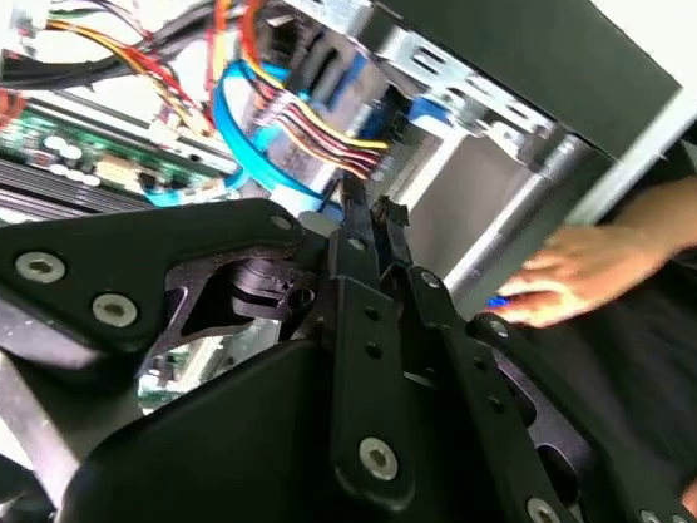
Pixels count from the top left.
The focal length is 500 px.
Of pixel (305, 306) and pixel (260, 87), which is a longer way from the camera? Pixel (260, 87) is deeper.
For this image, determine the depth of pixel (667, 504). Roughly 3.5 inches from the viewpoint.
For this image, is the camera closer to pixel (137, 84) or not, when compared with pixel (618, 304)? True or false? true
What is the distance between the camera and pixel (25, 231)? It's roughly 2.8 inches from the lens.
Give me the range from the camera to pixel (365, 233). Approximately 5.4 inches.
Distance of pixel (667, 504) relative to pixel (137, 84)? Around 12.3 inches, point to point.
Distance between pixel (25, 231) and pixel (305, 306) please About 2.3 inches, straight-line.
